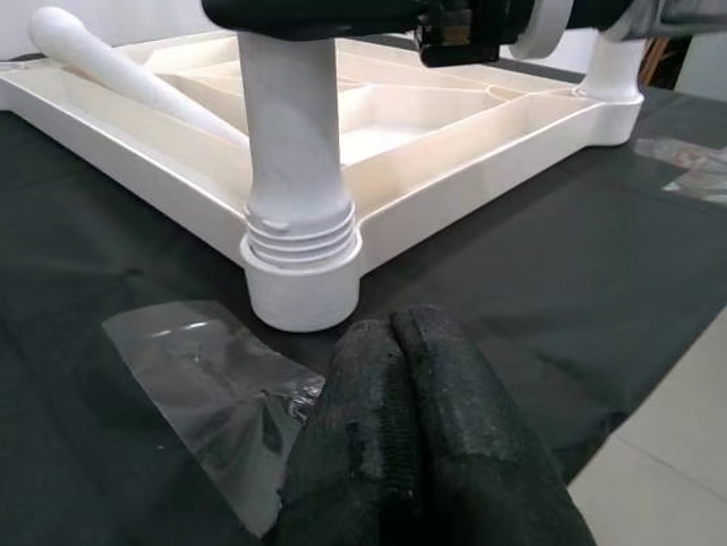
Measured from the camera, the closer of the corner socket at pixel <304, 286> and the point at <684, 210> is the corner socket at pixel <304, 286>.
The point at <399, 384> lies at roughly 3 in from the camera.
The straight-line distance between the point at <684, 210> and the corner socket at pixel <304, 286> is 11 in.
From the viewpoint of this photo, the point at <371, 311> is 11 in away.
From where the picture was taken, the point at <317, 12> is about 7 in away.
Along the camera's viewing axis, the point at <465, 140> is 16 in out.
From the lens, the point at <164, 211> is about 14 in away.
